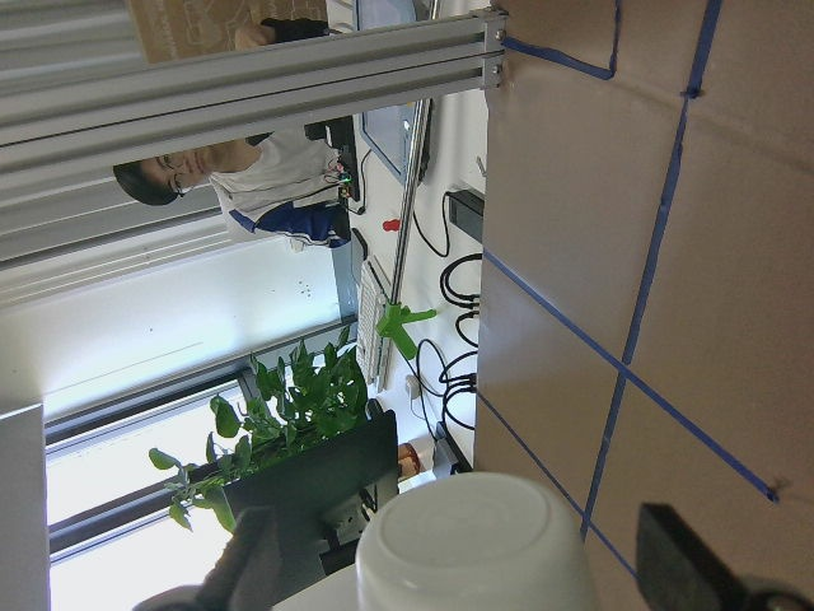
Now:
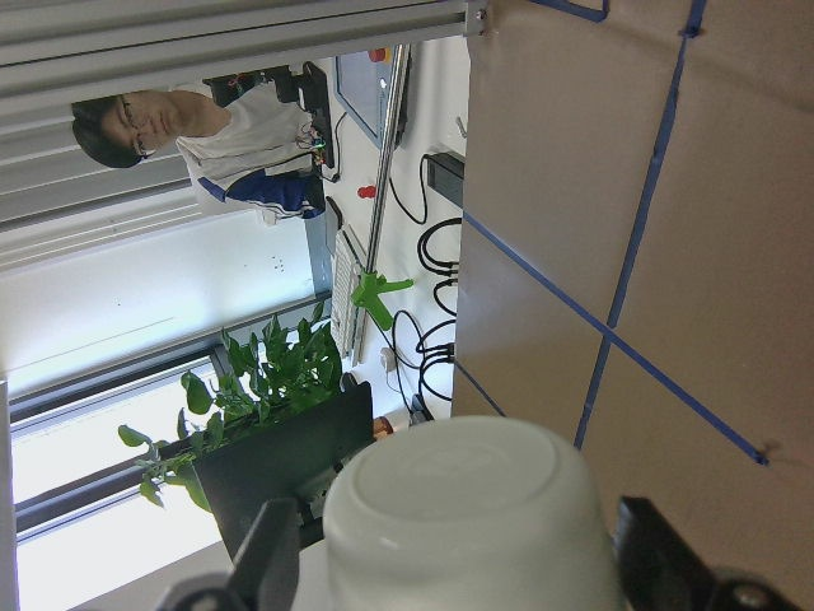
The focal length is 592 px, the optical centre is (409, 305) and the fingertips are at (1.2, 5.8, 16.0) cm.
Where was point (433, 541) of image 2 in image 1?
[443, 587]
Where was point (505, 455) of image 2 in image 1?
[506, 509]
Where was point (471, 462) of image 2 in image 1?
[477, 517]
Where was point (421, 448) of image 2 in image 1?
[437, 502]
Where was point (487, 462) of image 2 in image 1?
[491, 516]
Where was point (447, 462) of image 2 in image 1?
[456, 517]
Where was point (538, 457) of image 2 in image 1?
[532, 512]
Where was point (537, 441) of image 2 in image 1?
[532, 497]
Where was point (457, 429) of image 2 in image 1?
[467, 485]
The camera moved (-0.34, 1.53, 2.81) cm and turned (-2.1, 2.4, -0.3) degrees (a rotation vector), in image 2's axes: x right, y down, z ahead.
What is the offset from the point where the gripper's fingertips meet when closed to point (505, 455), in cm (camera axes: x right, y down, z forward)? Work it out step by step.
In image 1: (506, 509)
Lens distortion: small
Corrected for the turn = (506, 509) rotated by (2.1, -2.4, 0.3) degrees = (479, 484)
Shift in y = 484 − 455 = 29 px
Pixels from centre = 484 − 305 = 179 px
Depth = (focal length × move down − pixels from centre × move ahead) ÷ shift = (592 × 1.53 − 179 × 2.81) ÷ 29 = (905.76 − 502.99) ÷ 29 = 402.77 ÷ 29 = 13.9 cm
Right of the camera = (x − centre x) × depth ÷ focal length = (505 − 409) × 13.9 ÷ 592 = 2.3 cm
Down from the camera = (y − centre y) × depth ÷ focal length = (455 − 305) × 13.9 ÷ 592 = 3.5 cm
From the fingertips = (right, down, depth) − fingertips = (2.3, 3.5, 13.9) − (1.2, 5.8, 16.0) = (1.1, -2.3, -2.1) cm
Between the fingers? no
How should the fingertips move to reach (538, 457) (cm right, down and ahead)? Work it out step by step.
In image 1: (532, 512)
Lens distortion: small
Corrected for the turn = (532, 512) rotated by (2.1, -2.4, 0.3) degrees = (504, 487)
Shift in x = 504 − 538 = -34 px
Pixels from centre = 504 − 409 = 95 px
Depth = (focal length × move right − pixels from centre × move ahead) ÷ shift = (592 × (-0.34) − 95 × 2.81) ÷ (-34) = (-201.28 − 266.95) ÷ (-34) = -468.23 ÷ (-34) = 13.8 cm
Right of the camera = (x − centre x) × depth ÷ focal length = (538 − 409) × 13.8 ÷ 592 = 3.0 cm
Down from the camera = (y − centre y) × depth ÷ focal length = (457 − 305) × 13.8 ÷ 592 = 3.5 cm
From the fingertips = (right, down, depth) − fingertips = (3.0, 3.5, 13.8) − (1.2, 5.8, 16.0) = (1.8, -2.3, -2.2) cm
Between the fingers? no
